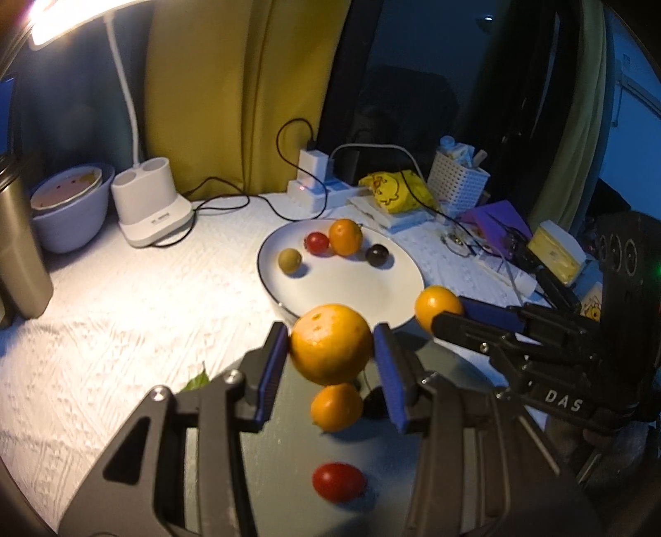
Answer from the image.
Quick one: depth of the point at (420, 68), in inches? Leave out the unit.
16.8
Quick one: depth of the point at (512, 122), in inches? Leave out the unit.
27.0
Quick one: depth of the point at (208, 239), in inches? Leave out the unit.
11.5
Quick one: depth of the point at (479, 431), in inches? Leave out the unit.
2.3
Quick one: depth of the point at (367, 397), in inches? Leave out the unit.
6.9
